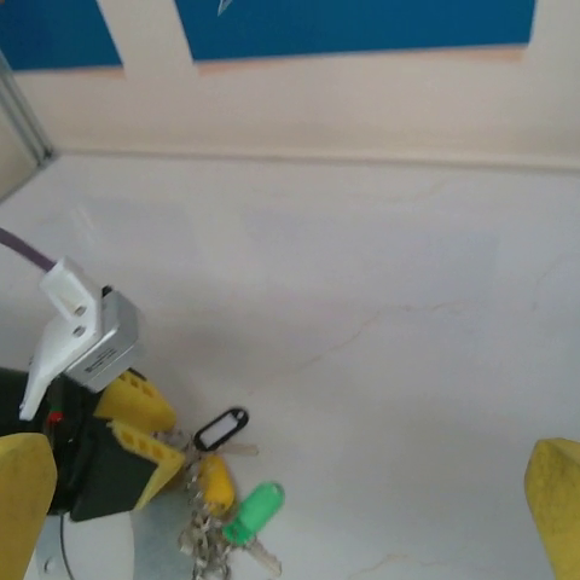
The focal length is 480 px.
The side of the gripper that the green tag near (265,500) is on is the left.
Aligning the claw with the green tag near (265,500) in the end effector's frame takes 0.02 m left and 0.21 m down.
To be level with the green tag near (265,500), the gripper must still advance 0.16 m.
